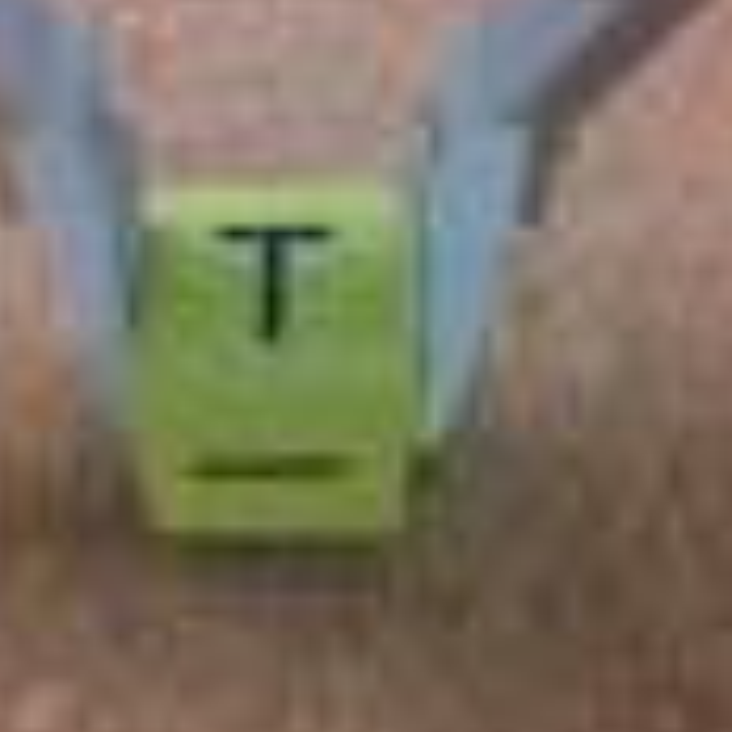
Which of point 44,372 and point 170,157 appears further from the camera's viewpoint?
point 170,157

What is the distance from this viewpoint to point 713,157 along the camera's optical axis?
0.241 meters

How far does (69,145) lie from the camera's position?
14.4cm

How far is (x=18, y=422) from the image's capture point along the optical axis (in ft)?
0.663

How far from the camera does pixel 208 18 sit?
0.269 meters

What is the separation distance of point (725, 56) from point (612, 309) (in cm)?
7.1

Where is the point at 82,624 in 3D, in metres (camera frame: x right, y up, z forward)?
(-0.039, -0.035, 0.181)

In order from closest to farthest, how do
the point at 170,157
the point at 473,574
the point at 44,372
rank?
the point at 473,574, the point at 44,372, the point at 170,157

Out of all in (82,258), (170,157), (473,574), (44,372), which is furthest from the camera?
(170,157)

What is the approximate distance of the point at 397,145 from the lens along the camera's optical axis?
24.3 centimetres

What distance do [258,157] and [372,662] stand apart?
0.103 metres

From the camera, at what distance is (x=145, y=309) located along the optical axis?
0.173 meters

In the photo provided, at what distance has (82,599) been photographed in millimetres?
183

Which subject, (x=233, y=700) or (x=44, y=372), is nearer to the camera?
(x=233, y=700)

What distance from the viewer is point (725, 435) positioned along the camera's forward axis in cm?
20.2

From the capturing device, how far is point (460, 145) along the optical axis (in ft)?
0.483

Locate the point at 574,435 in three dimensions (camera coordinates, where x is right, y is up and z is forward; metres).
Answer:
(0.031, -0.010, 0.202)

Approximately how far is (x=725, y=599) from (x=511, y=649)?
31 millimetres

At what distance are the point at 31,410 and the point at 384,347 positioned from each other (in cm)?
6.5

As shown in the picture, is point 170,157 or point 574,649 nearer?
point 574,649

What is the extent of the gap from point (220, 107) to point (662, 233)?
8.5 centimetres

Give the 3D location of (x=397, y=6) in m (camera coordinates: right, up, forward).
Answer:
(0.006, 0.074, 0.272)

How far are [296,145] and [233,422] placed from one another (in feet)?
0.283
